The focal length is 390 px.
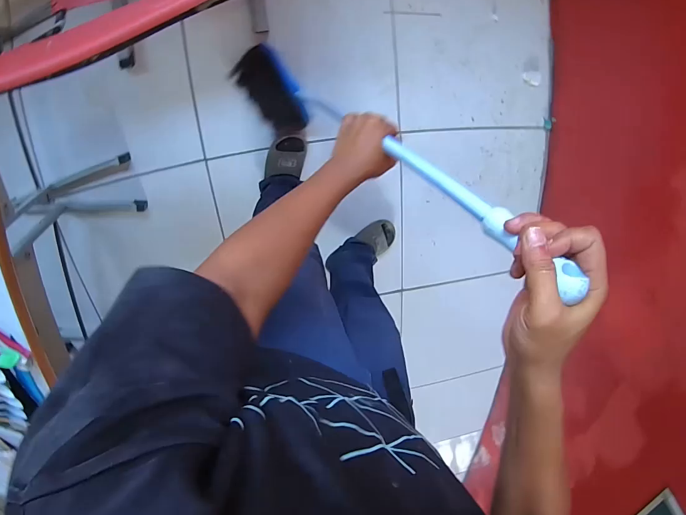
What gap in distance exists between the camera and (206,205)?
1.141 m

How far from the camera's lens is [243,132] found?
3.467 feet

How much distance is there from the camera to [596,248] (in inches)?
8.99

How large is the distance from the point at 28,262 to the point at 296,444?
106.7 centimetres

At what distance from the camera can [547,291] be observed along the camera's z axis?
0.738 feet

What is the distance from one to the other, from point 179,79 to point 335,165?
2.525 ft

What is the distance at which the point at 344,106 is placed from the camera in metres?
1.068

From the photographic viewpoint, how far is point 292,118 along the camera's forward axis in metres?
1.044

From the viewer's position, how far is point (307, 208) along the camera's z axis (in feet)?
1.396

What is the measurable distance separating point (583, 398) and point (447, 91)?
111.2 centimetres

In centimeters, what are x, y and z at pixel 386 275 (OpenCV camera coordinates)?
(15.7, 6.6, 139.9)

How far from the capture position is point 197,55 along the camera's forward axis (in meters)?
0.921

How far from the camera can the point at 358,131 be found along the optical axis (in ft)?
1.629

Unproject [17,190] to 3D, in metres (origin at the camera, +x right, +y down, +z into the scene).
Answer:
(-1.088, -0.237, 0.929)

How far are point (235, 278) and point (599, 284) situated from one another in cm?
29.8

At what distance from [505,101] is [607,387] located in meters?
0.999

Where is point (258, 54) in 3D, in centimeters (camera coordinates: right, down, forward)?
(-23.3, -56.6, 94.6)

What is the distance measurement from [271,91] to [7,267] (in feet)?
2.674
